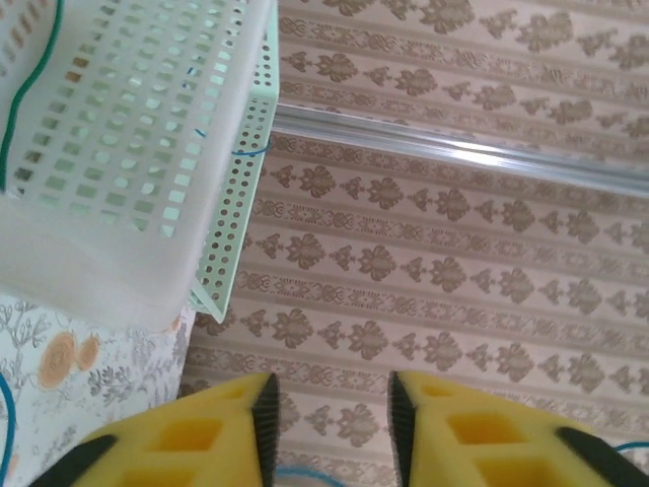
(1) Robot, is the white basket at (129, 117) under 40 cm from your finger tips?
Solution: Yes
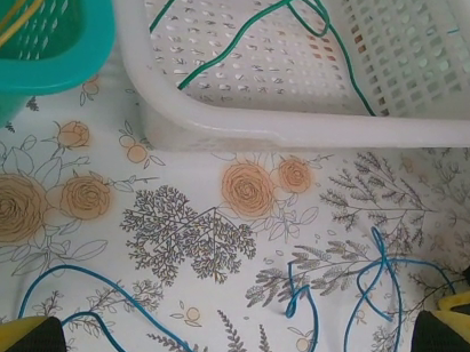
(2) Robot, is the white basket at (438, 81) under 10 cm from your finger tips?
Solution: No
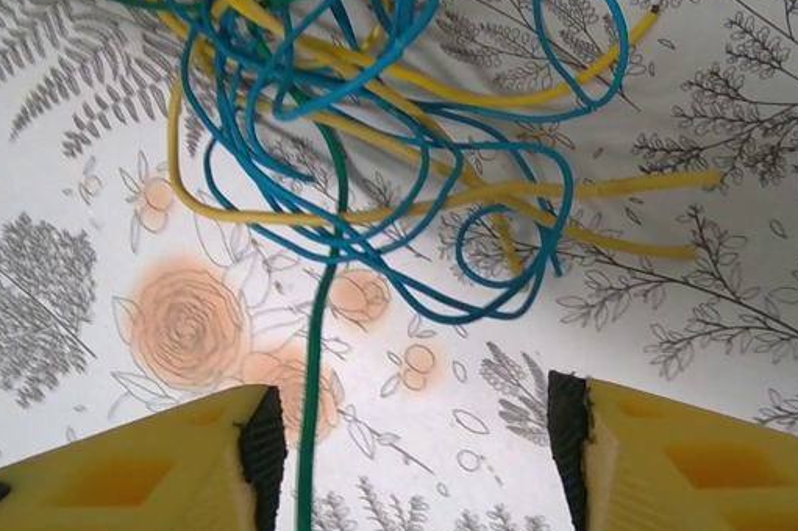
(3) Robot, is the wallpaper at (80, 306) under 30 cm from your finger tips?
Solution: Yes
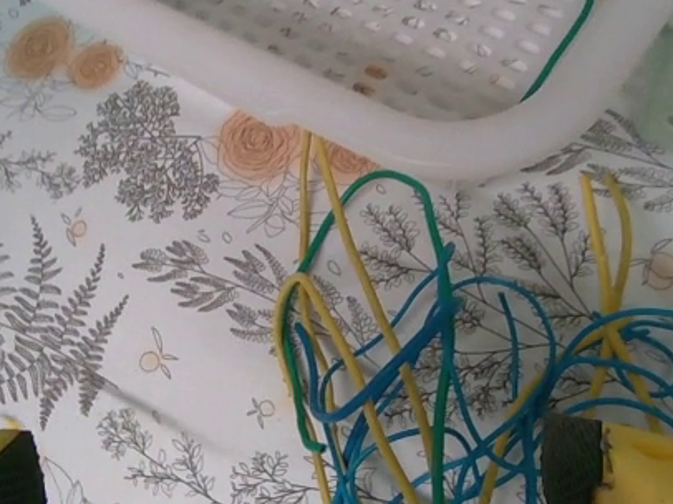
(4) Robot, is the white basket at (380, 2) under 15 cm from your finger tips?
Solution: No
